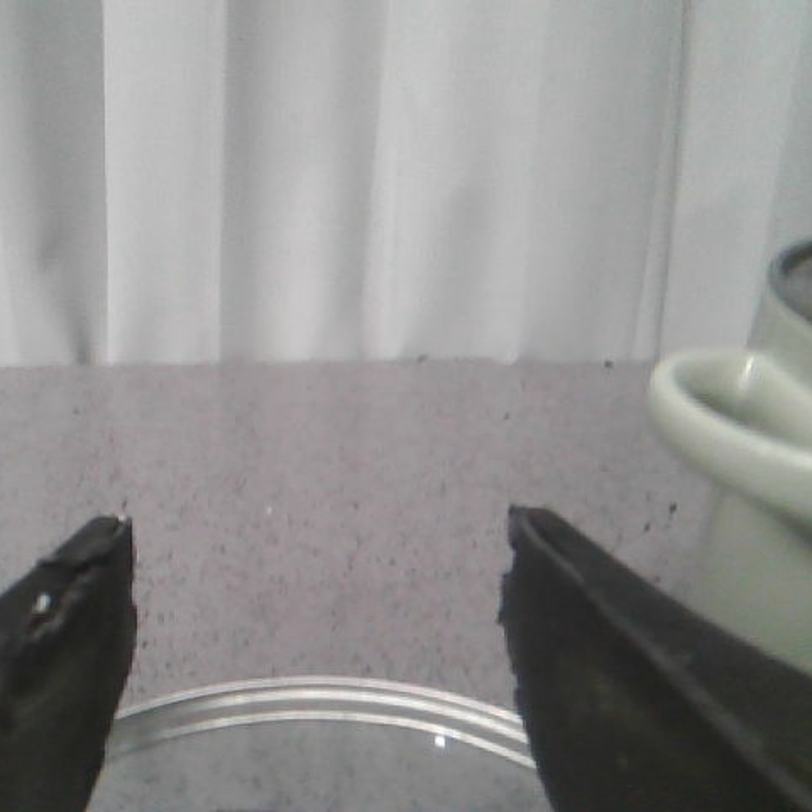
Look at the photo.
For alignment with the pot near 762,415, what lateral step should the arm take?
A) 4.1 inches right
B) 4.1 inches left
A)
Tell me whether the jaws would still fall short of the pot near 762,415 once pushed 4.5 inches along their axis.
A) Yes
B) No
B)
